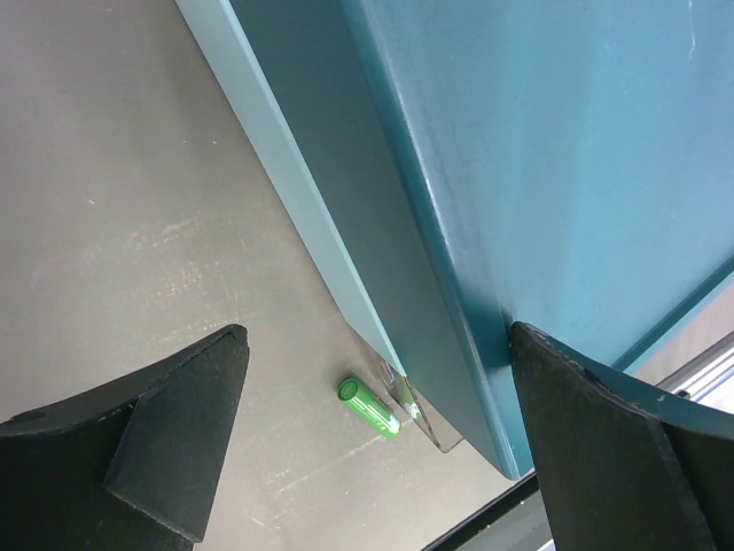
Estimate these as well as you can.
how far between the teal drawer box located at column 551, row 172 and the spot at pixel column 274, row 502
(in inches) 12.5 in.
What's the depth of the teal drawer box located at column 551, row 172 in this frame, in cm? 13.5 cm.
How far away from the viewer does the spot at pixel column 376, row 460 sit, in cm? 38.2 cm.
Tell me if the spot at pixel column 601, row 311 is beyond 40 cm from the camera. Nope.
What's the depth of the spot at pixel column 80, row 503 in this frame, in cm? 6.8 cm.
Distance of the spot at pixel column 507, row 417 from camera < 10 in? Yep.
